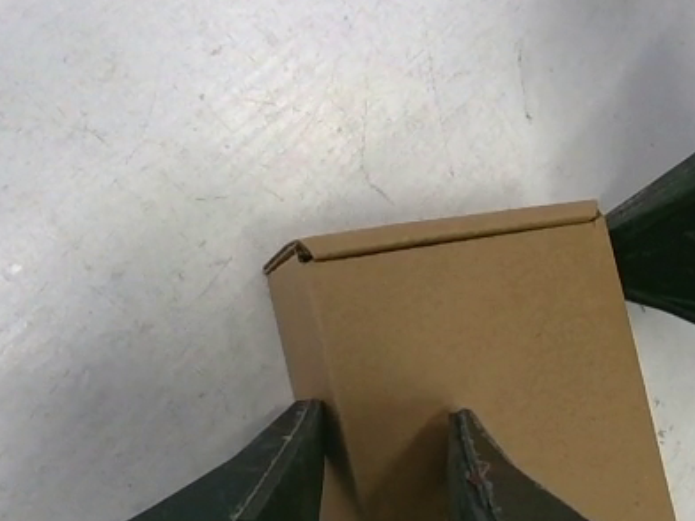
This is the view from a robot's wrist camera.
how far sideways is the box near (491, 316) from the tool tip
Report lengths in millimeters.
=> 24 mm to the right
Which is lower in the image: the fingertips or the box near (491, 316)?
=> the fingertips
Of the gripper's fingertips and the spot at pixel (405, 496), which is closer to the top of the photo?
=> the gripper's fingertips
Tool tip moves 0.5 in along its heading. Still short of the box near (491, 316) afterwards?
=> yes
